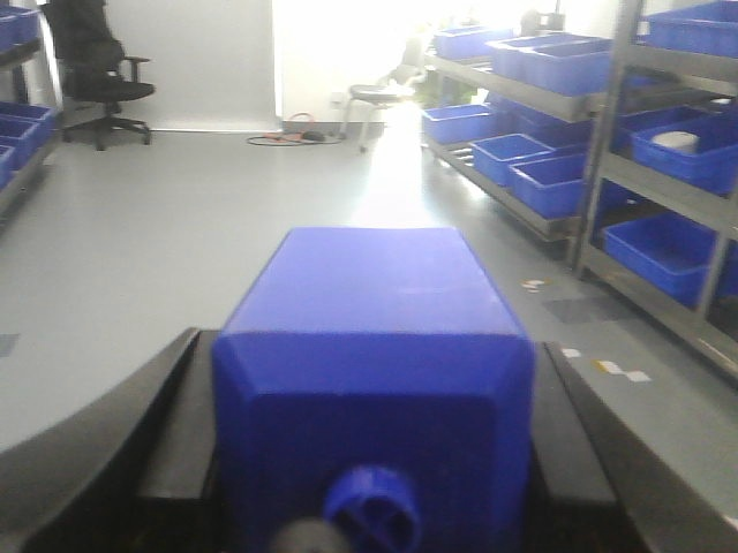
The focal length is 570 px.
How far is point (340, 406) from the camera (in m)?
0.07
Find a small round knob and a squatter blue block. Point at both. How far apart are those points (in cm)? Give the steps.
Small round knob: pixel (373, 517), depth ~ 6.9 cm
Squatter blue block: pixel (375, 345), depth ~ 7.7 cm
Gap in the image plane ~ 1.9 cm
Depth gap = 7.7 - 6.9 = 0.8 cm
Total distance = sqrt(gap in the image plane**2 + depth gap**2) = sqrt(1.9**2 + 0.8**2) = 2.1 cm
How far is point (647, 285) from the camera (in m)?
2.07
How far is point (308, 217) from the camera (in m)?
2.93
